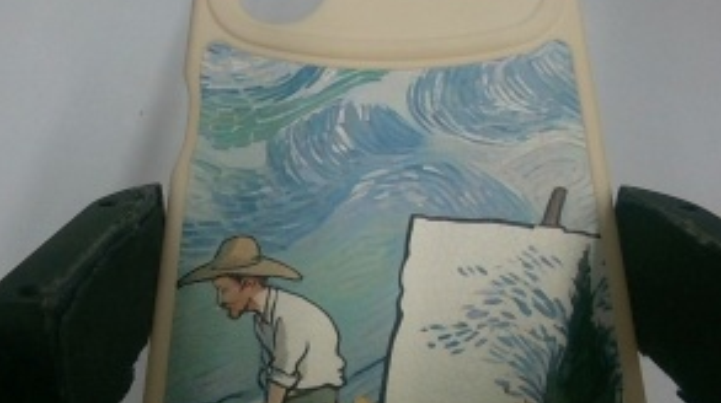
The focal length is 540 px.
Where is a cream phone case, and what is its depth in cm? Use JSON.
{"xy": [394, 332], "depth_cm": 7.9}
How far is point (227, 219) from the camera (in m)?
0.085
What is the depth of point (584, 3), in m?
0.247
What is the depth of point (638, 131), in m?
0.222
